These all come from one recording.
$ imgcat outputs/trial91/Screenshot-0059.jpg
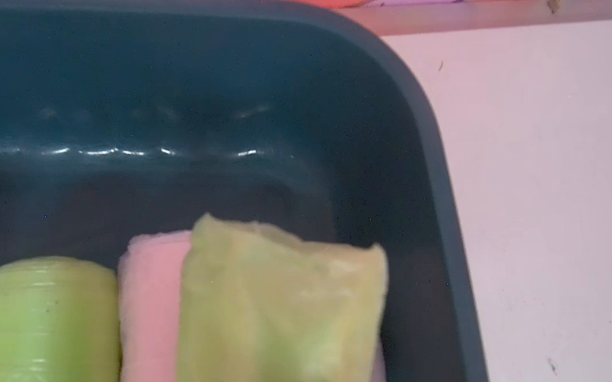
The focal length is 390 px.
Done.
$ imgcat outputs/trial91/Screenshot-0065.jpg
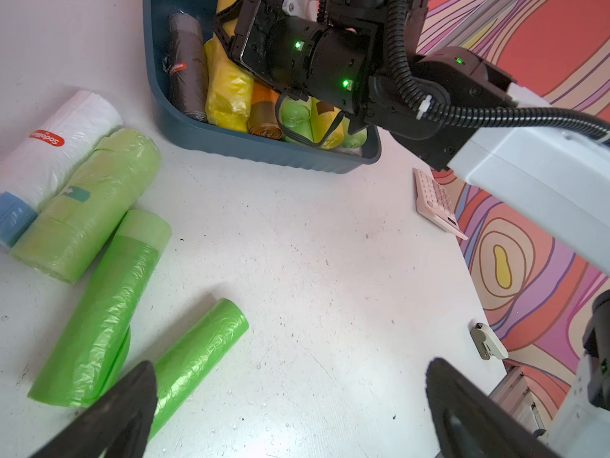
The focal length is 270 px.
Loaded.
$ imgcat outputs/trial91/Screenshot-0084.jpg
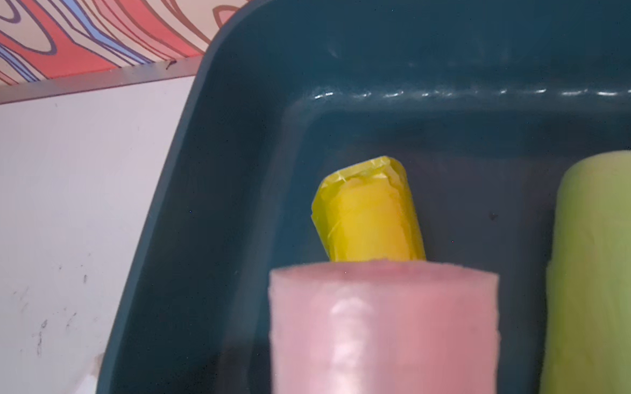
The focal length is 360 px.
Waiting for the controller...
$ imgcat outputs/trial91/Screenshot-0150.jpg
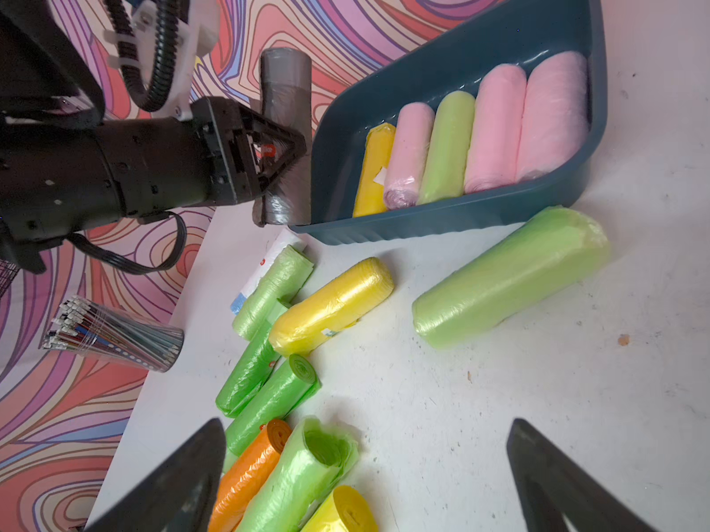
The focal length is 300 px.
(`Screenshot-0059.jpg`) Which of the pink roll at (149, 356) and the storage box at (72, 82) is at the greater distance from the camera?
storage box
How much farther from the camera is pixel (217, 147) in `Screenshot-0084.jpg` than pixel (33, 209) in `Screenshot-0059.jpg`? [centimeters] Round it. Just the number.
8
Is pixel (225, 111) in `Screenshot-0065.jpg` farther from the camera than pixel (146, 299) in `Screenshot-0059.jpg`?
yes
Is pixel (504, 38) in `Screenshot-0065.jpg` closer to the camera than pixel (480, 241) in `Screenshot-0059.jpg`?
no
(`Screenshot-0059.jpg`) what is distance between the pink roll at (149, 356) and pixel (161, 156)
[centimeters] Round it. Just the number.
9
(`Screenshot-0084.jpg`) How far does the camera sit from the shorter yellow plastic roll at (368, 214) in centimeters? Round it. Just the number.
18
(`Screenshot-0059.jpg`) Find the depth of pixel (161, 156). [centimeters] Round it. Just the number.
18
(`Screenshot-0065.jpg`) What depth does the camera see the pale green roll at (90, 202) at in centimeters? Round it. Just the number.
21
